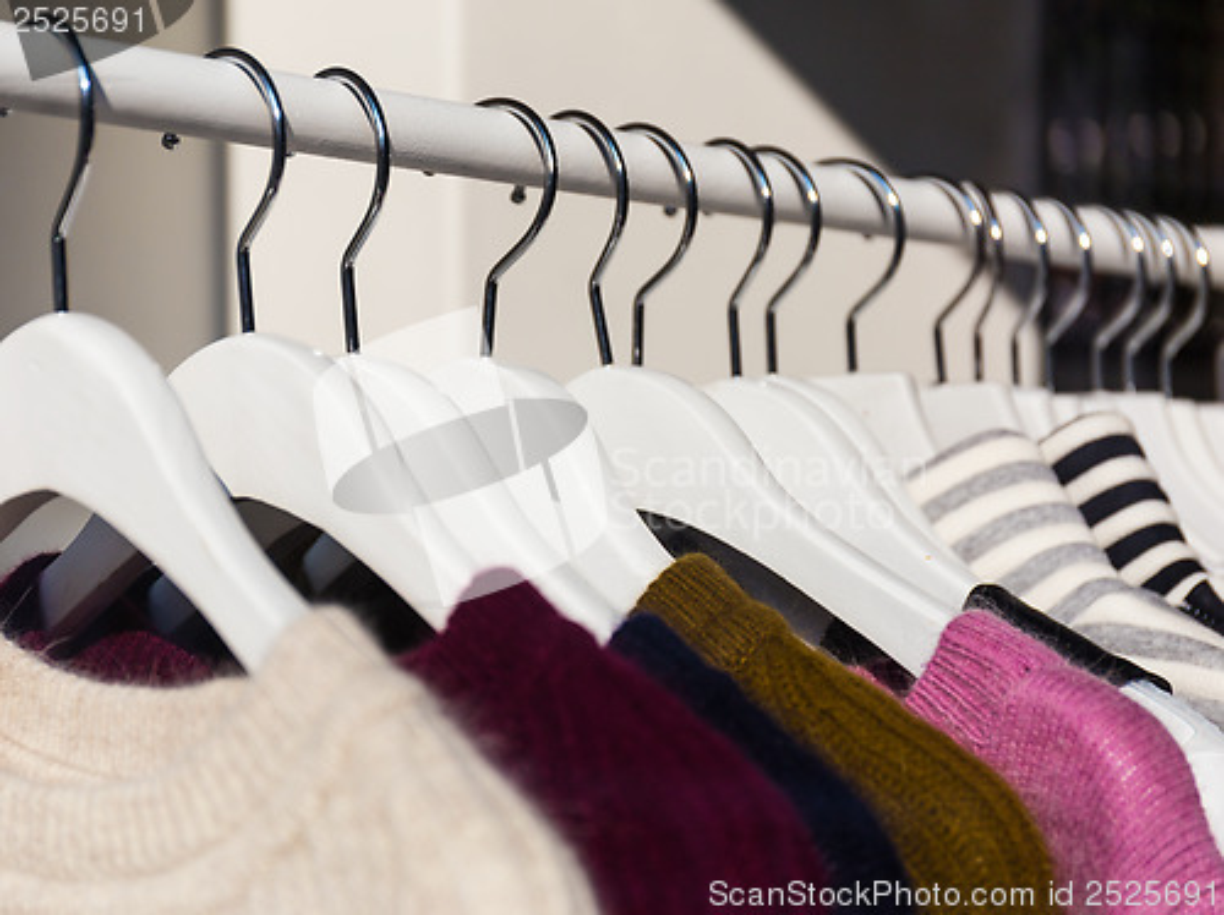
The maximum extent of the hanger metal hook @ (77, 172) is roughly 9cm.
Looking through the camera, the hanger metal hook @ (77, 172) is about 71cm away.
